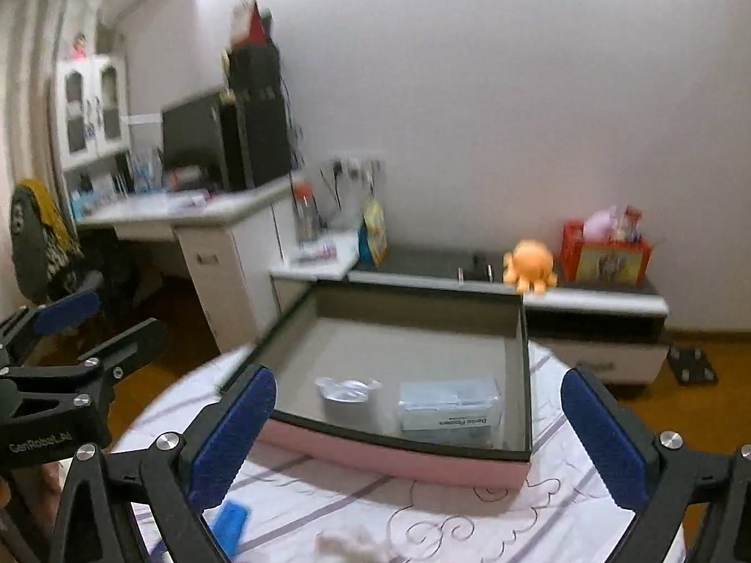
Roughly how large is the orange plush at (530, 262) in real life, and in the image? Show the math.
Real size ≈ 16.0 cm
Opposite edges: (530, 240), (530, 288)
Size in pixels = 288 - 240 = 48 px
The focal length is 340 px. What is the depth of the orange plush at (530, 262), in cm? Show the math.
Distance = focal length × real size / size in pixels = 340 × 16.0 / 48 = 113.3 cm
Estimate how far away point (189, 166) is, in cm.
132.5
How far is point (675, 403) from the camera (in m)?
1.003
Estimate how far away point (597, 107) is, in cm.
102.7
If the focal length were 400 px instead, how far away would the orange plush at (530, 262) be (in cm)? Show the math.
Distance = focal length × real size / size in pixels = 400 × 16.0 / 48 = 133.3 cm
